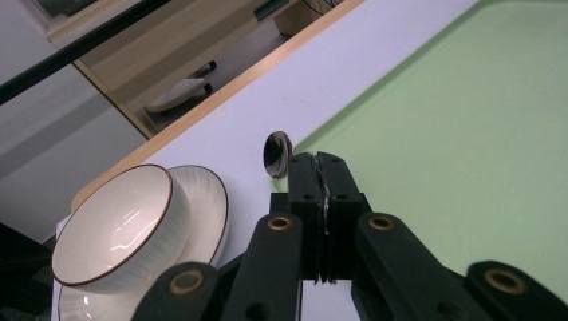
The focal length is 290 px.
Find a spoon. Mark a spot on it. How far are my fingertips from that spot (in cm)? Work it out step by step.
Where the fingertips would meet: pixel (310, 177), depth: about 11.2 cm
Spoon: pixel (277, 154), depth: about 21.2 cm
Ahead = object depth - fingertip depth = 21.2 - 11.2 = 10.0 cm
Right of the fingertips: about -1.4 cm
Down from the fingertips: about -1.0 cm
Straight-line distance = sqrt(ahead^2 + right^2 + down^2) = sqrt(10.0^2 + (-1.4)^2 + (-1.0)^2) = 10.1 cm
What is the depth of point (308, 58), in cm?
44.4
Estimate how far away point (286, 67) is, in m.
0.45
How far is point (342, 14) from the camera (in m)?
0.54
